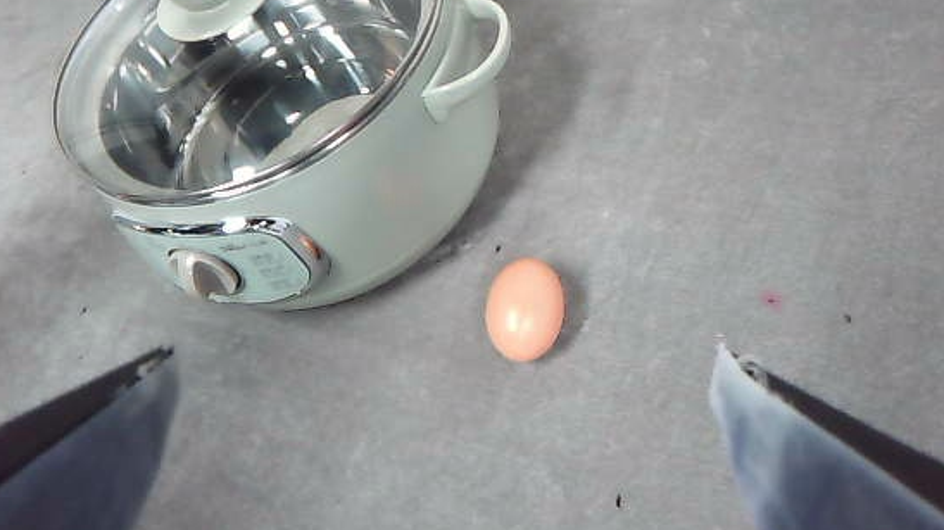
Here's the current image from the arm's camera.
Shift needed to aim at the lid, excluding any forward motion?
left 126 mm and up 4 mm
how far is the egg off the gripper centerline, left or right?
right 32 mm
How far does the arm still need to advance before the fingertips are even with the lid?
roughly 417 mm
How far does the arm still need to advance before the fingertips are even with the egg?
roughly 261 mm
